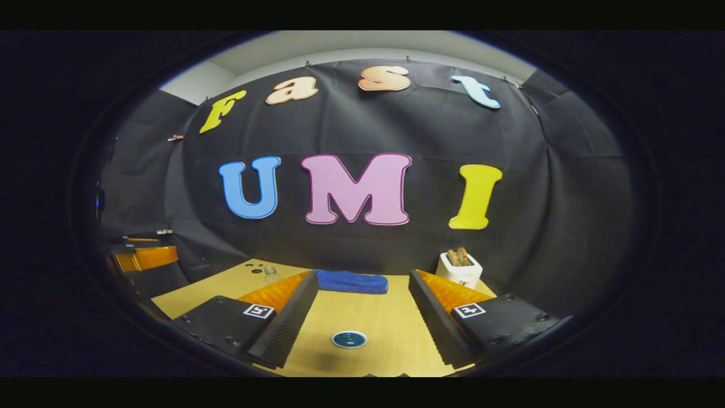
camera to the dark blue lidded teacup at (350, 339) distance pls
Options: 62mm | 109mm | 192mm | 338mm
338mm
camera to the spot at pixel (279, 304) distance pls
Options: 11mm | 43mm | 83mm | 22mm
83mm
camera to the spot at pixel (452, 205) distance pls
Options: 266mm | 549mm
549mm
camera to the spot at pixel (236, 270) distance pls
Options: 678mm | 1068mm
678mm
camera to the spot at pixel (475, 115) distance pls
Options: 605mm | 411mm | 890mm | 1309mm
411mm
